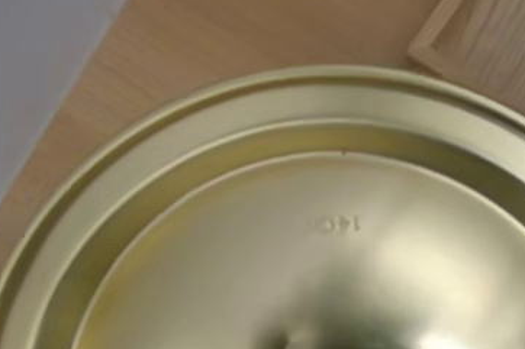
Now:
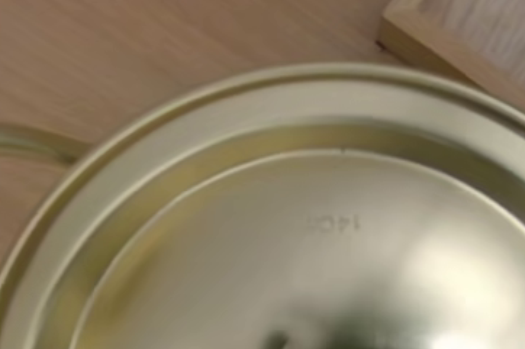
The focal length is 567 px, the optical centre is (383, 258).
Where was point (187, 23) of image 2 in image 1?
[275, 67]
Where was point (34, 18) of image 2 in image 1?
[176, 69]
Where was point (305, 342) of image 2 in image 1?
moved
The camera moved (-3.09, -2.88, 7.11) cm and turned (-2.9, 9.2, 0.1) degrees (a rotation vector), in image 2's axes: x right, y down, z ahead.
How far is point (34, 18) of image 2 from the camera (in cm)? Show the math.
Same point in image 1: (176, 69)
Lens distortion: too large to triangulate
Depth ≈ 19.5 cm
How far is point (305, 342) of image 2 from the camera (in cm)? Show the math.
Same point in image 1: it moved, so can't triangulate
Depth ≈ 13.6 cm
